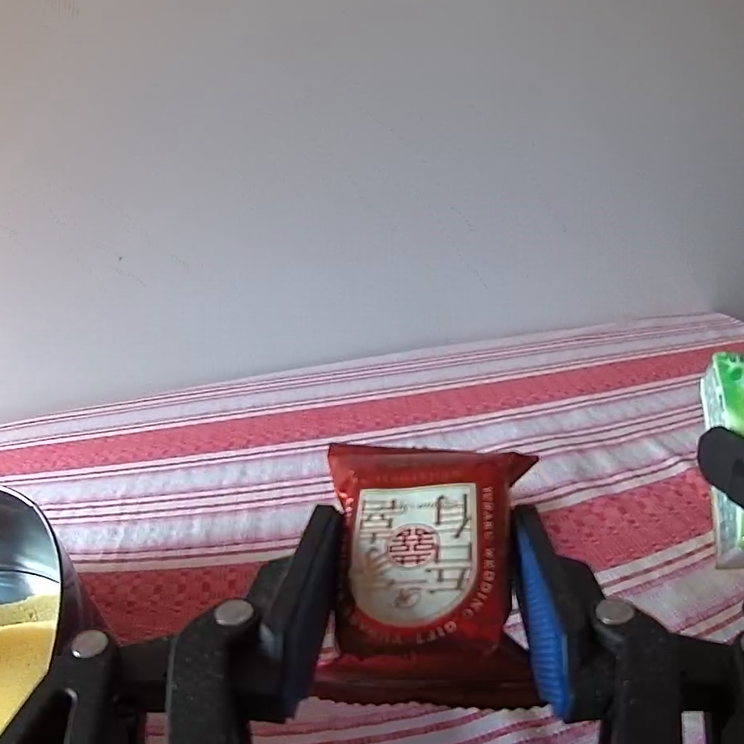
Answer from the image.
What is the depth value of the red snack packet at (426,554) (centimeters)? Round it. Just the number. 10
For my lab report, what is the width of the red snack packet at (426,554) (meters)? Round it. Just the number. 0.04
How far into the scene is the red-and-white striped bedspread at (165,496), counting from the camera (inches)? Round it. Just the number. 11
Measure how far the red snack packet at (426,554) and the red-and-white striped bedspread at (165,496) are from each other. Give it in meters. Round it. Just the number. 0.25
